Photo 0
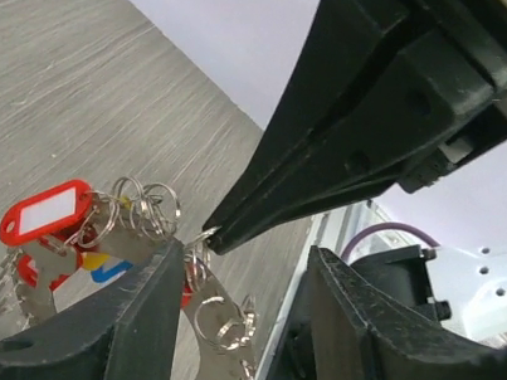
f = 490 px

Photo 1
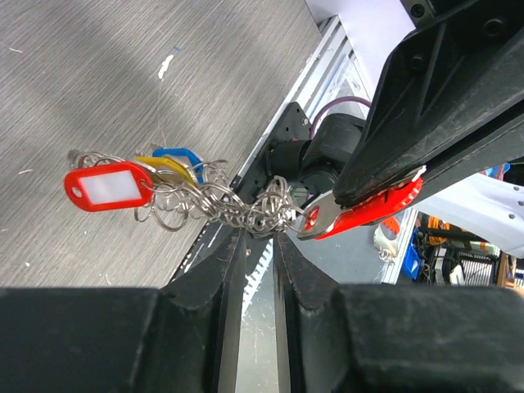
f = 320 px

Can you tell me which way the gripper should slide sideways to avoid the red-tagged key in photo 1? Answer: right
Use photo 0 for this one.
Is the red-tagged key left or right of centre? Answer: left
